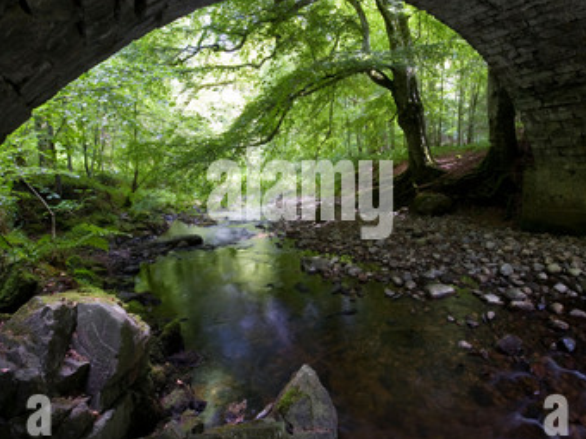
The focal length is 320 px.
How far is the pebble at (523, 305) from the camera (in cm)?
364.3
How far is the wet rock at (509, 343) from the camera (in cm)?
309.0
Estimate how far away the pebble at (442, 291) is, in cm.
431.2
